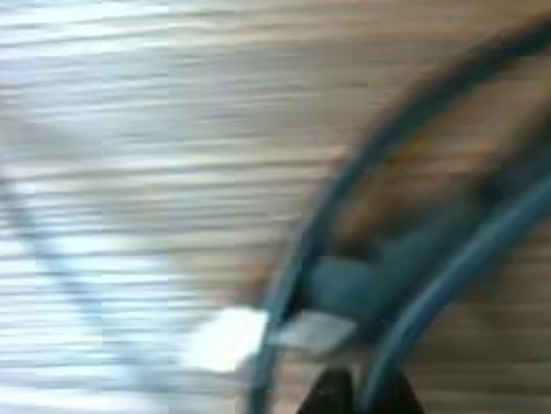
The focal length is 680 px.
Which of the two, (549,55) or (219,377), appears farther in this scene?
(219,377)

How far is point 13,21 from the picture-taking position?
0.096 metres

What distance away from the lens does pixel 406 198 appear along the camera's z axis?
3.64 inches

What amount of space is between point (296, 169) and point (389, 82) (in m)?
0.018

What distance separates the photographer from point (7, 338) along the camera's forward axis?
0.119 metres

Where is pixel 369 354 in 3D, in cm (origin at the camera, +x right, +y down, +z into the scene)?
(1.4, 2.2, 10.1)

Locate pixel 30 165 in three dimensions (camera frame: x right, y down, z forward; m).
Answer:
(-0.036, -0.006, 0.105)

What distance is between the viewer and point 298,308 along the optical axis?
10.2 cm

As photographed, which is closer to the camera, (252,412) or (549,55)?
(549,55)

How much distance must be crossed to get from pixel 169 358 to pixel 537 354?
5.8 cm

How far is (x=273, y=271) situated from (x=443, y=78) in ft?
0.125

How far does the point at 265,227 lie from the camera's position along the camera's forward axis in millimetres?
100

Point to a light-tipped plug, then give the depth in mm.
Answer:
(248,340), 108 mm

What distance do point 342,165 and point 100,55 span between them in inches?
1.43

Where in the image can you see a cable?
(537,186)

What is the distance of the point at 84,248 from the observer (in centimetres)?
10.9

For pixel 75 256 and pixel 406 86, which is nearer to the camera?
pixel 406 86

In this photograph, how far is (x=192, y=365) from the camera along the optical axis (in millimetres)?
113

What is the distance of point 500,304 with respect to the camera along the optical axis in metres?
0.096
